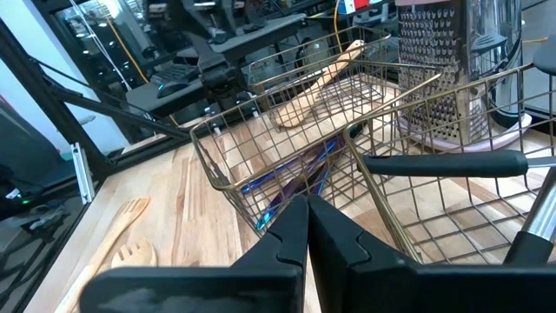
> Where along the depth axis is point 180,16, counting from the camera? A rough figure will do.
roughly 45 centimeters
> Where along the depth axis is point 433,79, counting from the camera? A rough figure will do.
roughly 29 centimeters
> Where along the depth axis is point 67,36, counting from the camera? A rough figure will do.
roughly 309 centimeters
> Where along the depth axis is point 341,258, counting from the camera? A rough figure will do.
roughly 6 centimeters
